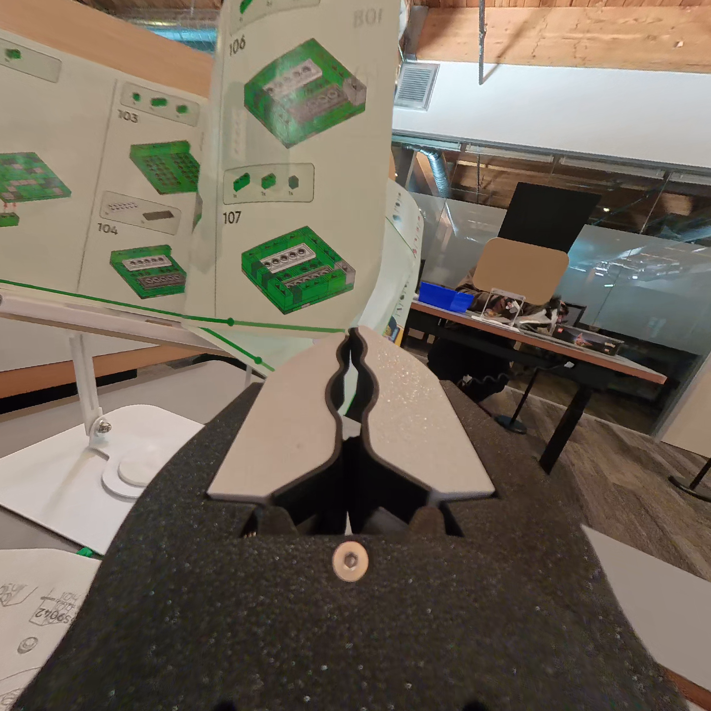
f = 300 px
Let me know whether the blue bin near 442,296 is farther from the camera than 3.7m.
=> No
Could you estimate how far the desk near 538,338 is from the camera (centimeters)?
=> The depth is 138.0cm.
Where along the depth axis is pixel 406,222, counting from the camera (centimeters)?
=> It's about 29.4cm away.
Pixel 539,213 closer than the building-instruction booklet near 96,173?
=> No
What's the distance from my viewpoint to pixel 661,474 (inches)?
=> 92.8in, roughly.
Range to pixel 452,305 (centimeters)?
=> Somewhere near 155.1cm.
